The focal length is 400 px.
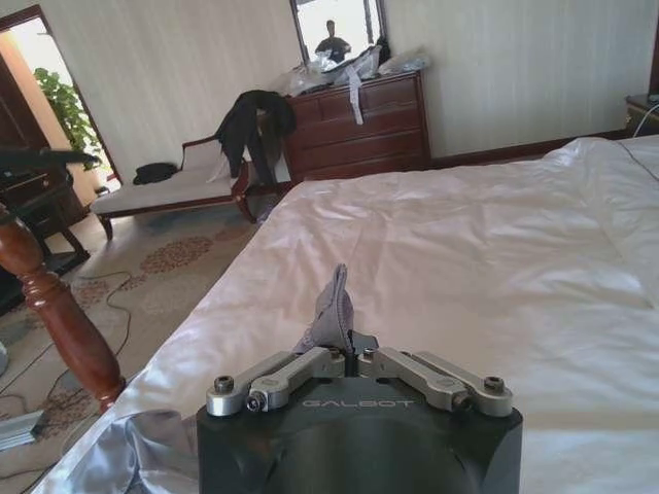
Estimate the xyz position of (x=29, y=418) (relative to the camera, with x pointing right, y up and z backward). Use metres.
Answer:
(-1.286, -0.734, -1.739)

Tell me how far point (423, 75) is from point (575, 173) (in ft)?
7.323

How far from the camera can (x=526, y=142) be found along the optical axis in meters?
3.328

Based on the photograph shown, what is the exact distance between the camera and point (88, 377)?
96.6 centimetres

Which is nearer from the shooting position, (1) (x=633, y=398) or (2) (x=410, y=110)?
(1) (x=633, y=398)

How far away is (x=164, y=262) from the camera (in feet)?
10.170

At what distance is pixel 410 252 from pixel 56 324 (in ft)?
2.887

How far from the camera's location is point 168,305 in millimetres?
2492

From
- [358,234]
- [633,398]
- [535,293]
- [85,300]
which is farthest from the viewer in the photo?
[85,300]

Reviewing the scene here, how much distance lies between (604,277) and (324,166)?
2667 millimetres

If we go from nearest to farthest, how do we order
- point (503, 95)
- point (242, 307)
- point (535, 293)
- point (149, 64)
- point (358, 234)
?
point (535, 293)
point (242, 307)
point (358, 234)
point (503, 95)
point (149, 64)

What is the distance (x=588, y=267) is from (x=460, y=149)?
284.5 centimetres

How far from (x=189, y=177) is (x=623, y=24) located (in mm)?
3602

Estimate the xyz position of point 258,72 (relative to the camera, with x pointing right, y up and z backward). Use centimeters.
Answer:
(-58.3, 157.1, -354.8)

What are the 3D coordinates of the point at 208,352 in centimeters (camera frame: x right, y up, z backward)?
(-25.9, -22.8, -89.4)

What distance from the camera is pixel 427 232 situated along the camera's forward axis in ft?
3.891

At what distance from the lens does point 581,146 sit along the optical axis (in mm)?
1432

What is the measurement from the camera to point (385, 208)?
4.665 ft

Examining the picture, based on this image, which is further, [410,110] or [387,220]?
[410,110]

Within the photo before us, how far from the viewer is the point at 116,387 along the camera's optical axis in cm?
101.4

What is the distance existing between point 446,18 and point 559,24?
80.1 centimetres

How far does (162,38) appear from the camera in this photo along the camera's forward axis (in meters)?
3.607

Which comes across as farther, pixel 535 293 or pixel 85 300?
pixel 85 300
